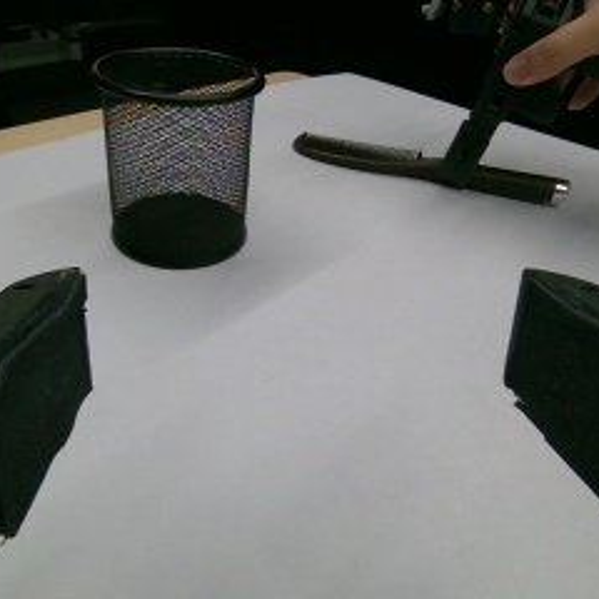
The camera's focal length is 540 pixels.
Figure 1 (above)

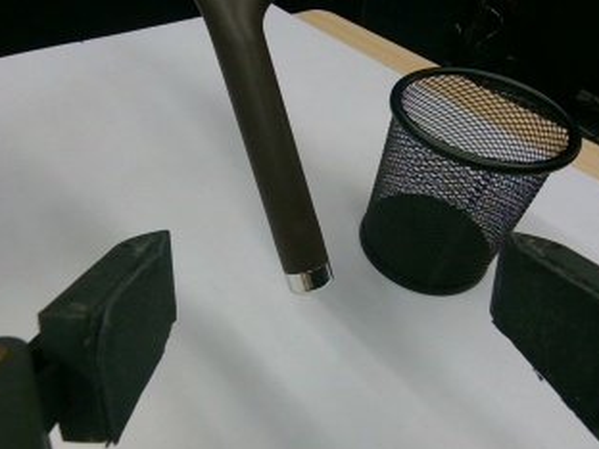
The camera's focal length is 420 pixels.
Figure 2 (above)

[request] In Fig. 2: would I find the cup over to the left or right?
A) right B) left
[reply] A) right
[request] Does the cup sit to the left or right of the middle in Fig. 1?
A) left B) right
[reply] A) left
